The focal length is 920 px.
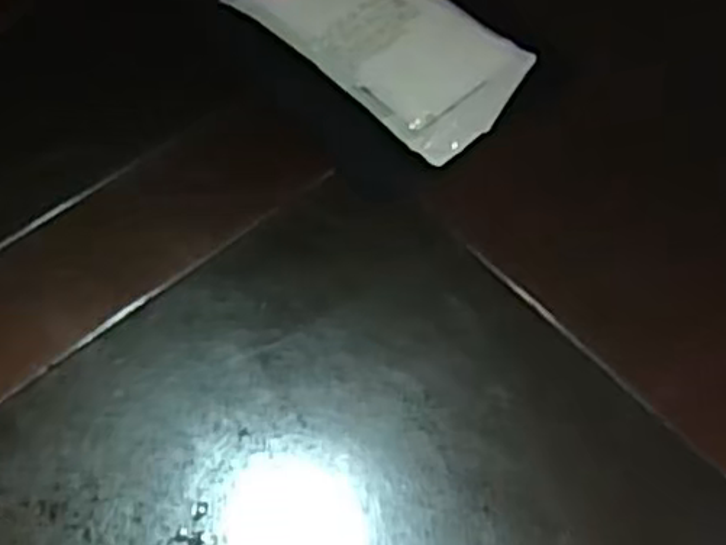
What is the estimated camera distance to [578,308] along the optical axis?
0.982 metres

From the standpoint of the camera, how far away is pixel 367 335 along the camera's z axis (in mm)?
580

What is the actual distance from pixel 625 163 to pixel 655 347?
188 mm

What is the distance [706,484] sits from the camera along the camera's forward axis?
54.8 cm

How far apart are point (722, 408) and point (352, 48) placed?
1.642 feet

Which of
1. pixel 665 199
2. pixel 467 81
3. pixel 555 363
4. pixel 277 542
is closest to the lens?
pixel 277 542

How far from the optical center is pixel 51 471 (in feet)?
1.664

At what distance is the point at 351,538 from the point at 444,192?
9.79 inches

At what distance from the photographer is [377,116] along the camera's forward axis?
2.135 ft

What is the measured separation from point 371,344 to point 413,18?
269mm

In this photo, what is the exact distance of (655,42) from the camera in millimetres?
904

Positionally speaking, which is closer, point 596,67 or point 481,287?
point 481,287

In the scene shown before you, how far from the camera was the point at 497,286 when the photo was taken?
61.4cm

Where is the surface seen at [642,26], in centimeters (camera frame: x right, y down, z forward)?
(26.8, -23.5, 90.8)

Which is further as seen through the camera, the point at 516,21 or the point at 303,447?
the point at 516,21

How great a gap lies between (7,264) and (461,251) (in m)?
0.299

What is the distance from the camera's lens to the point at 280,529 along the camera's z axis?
0.510 meters

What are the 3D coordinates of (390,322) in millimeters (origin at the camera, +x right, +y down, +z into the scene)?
(17, 32, 587)

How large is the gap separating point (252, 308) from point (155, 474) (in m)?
0.123

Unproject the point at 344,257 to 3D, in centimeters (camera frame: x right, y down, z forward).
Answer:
(-1.3, -1.0, 60.1)

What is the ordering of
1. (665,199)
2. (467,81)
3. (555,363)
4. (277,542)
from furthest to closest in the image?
(665,199), (467,81), (555,363), (277,542)

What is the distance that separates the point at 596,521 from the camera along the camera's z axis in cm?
52.9

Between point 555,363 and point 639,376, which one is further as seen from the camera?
point 639,376
